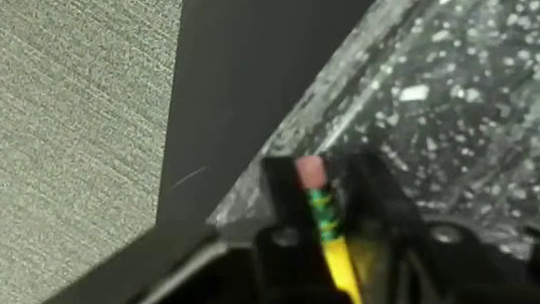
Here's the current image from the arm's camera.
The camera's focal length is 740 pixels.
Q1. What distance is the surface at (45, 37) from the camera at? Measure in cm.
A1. Roughly 100.1 centimeters.

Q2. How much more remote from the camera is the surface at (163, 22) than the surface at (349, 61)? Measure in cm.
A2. Roughly 83.0 centimeters.

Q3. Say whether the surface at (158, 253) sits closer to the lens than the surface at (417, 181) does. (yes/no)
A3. Yes.

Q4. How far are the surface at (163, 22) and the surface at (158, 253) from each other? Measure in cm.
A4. Roughly 92.2 centimeters.

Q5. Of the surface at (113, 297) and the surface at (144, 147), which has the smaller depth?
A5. The surface at (113, 297).

